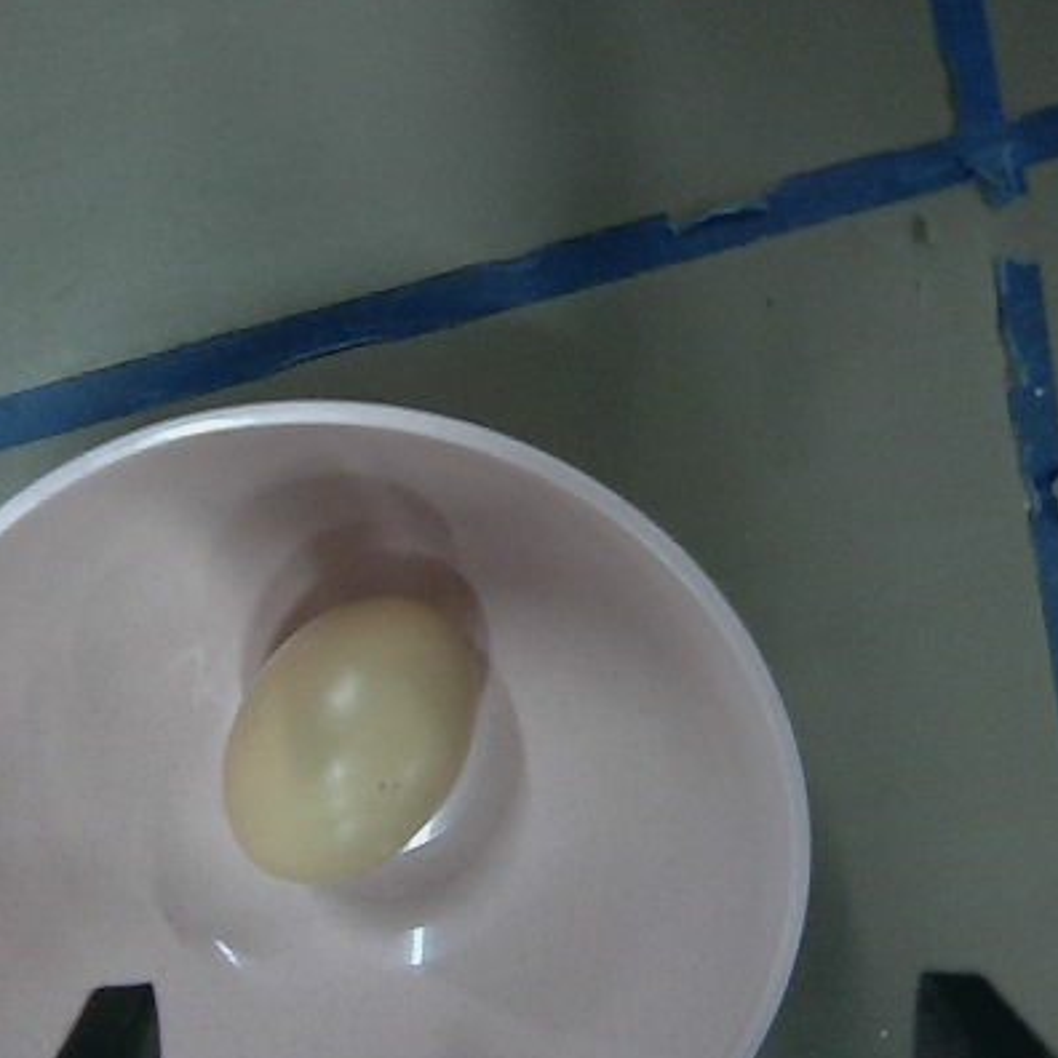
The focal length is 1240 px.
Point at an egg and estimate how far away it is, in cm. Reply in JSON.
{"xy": [351, 736], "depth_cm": 21.6}
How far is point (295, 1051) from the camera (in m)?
0.24
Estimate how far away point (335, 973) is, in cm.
25.2
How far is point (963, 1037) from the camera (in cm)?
13.2
